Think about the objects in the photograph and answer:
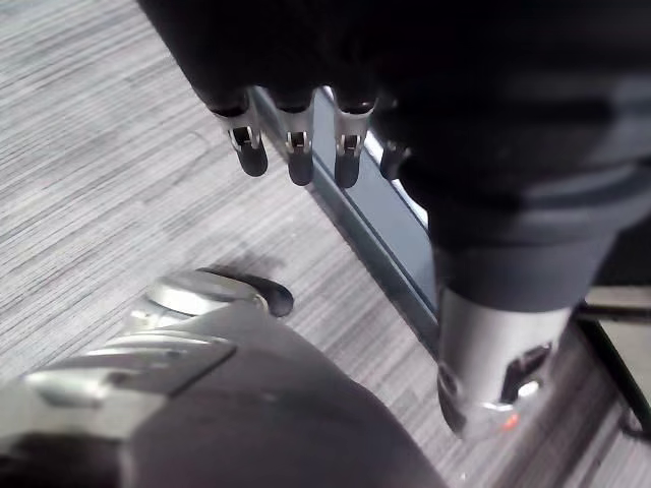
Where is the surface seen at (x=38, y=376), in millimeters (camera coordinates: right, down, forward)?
(-132, 55, 136)

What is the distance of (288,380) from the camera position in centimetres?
15.0

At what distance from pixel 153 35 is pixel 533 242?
765 mm

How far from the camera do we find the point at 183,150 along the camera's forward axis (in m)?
0.572

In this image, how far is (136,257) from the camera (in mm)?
532

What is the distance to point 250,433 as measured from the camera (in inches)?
4.38

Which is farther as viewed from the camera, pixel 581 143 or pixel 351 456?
pixel 351 456

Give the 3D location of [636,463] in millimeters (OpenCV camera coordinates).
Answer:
(746, 520, 744)

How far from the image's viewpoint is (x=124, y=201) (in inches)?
21.14

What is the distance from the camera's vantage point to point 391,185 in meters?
0.521

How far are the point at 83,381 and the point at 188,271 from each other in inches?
17.41

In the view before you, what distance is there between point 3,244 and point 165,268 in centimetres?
24.0

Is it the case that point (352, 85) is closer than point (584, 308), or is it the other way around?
point (352, 85)

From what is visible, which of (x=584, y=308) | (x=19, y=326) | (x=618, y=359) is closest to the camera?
(x=19, y=326)

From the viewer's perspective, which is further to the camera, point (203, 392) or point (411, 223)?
point (411, 223)

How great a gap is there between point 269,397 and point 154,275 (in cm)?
49.3

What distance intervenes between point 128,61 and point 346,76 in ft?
2.260

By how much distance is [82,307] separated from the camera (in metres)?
0.503

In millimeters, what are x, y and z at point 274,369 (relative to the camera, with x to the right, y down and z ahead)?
(-31, 60, 158)

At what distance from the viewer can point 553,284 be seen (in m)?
0.069

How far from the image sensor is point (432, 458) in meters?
0.613

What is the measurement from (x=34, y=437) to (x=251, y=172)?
0.462 feet

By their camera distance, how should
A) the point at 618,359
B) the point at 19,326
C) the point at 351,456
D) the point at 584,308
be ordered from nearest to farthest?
1. the point at 351,456
2. the point at 19,326
3. the point at 584,308
4. the point at 618,359
